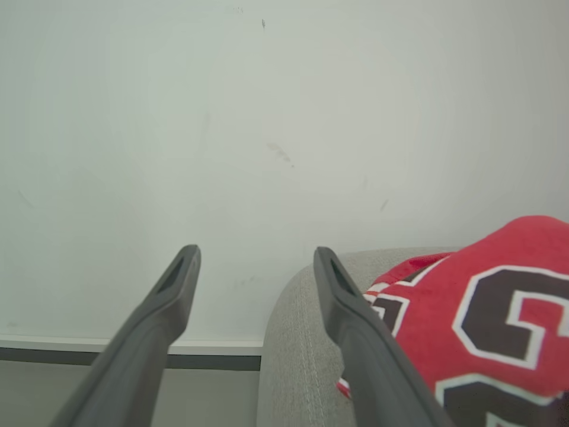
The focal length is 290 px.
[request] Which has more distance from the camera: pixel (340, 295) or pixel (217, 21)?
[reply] Pixel (217, 21), it's more distant.
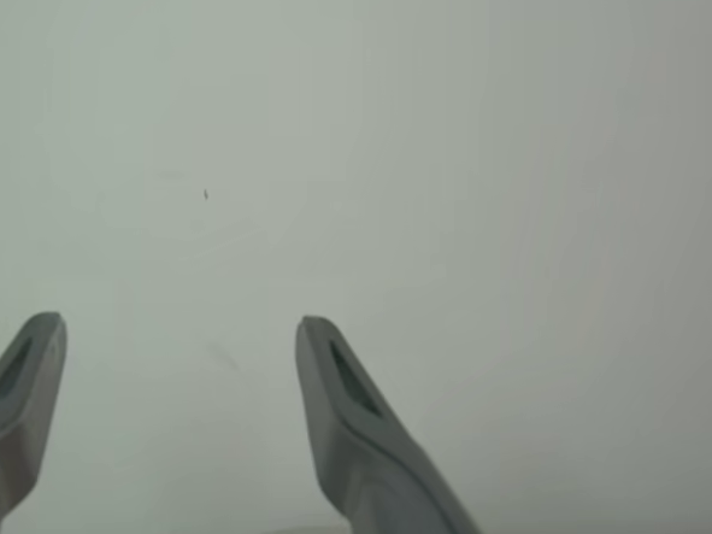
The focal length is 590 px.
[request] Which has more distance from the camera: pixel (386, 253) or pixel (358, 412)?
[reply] Pixel (386, 253), it's more distant.
